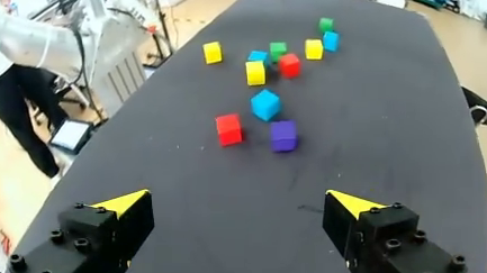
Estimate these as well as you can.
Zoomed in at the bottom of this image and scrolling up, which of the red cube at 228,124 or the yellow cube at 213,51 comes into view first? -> the red cube
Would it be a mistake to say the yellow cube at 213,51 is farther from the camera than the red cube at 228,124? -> no
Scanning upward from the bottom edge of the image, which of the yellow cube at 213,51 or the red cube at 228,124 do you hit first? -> the red cube
